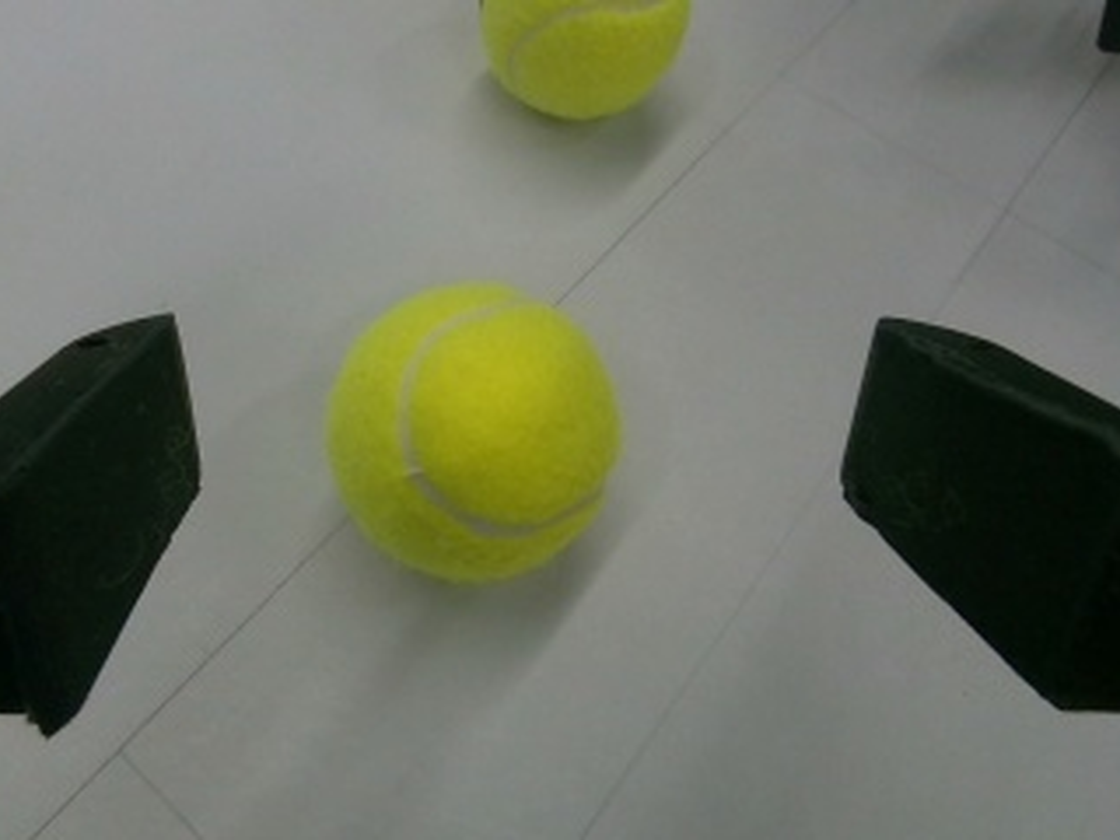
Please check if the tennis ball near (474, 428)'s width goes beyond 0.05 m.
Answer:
yes
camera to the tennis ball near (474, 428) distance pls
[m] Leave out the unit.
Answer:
0.145
